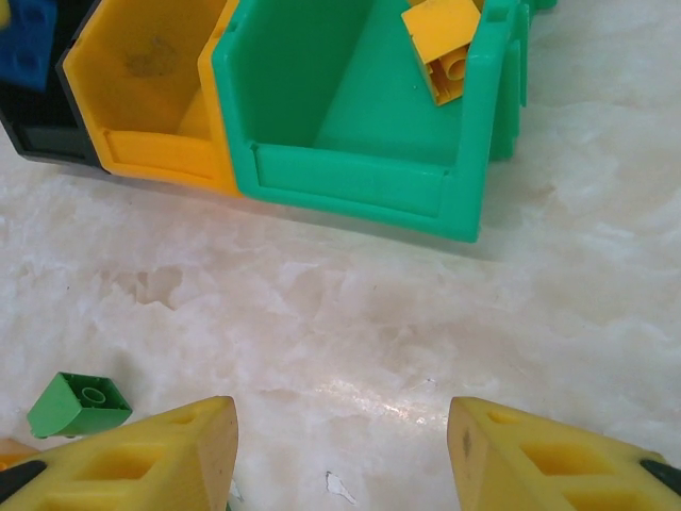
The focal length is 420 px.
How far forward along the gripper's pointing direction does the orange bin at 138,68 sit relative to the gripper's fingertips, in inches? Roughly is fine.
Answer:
9 in
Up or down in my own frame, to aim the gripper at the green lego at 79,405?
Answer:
Down
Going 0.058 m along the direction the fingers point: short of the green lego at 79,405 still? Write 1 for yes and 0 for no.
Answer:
1
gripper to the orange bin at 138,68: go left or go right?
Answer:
Left
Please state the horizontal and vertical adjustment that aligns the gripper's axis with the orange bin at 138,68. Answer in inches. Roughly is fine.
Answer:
Left 5 in / up 3 in
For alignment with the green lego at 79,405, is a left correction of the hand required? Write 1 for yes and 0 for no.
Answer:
1
